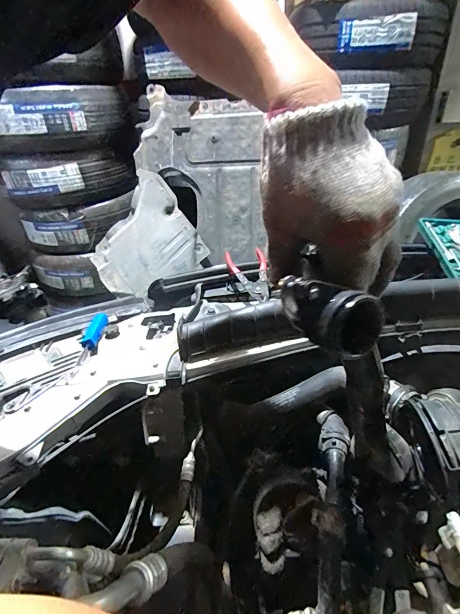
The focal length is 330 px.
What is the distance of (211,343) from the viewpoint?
18.92 inches

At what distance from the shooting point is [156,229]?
1348 mm

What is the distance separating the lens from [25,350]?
550 mm

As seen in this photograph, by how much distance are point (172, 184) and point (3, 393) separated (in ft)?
3.581

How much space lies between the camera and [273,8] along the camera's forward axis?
241 millimetres

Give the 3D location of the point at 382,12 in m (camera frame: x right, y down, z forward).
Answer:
(0.498, -0.962, 1.088)

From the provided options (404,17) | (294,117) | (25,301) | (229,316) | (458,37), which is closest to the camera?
(294,117)

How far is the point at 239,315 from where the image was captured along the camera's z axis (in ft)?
1.565

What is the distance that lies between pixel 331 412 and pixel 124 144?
139.7 centimetres

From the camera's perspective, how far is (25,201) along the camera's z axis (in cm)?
150.7

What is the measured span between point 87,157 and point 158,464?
50.98 inches

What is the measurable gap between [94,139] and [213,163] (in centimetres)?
50.0

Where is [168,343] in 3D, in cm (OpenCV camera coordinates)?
(-10.8, 6.5, 59.0)

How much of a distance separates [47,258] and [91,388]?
4.176 feet

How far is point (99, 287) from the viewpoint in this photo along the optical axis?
1589mm

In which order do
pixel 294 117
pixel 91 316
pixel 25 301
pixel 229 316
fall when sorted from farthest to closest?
pixel 25 301
pixel 91 316
pixel 229 316
pixel 294 117

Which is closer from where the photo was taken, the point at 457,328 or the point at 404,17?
the point at 457,328

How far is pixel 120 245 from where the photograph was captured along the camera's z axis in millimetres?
1360

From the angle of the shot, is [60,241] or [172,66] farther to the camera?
[60,241]

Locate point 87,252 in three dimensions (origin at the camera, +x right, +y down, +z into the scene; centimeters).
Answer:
(-65.7, -25.3, 153.4)

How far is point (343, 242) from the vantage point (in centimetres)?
21.6

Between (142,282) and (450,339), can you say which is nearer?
(450,339)

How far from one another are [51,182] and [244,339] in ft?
4.185
